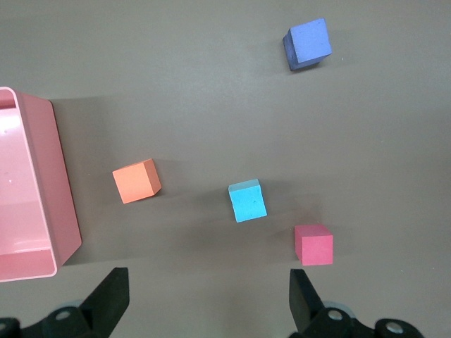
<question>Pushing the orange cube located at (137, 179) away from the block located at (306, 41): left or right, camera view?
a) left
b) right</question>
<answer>a)</answer>
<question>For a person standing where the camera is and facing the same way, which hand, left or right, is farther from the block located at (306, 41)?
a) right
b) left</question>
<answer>b)</answer>
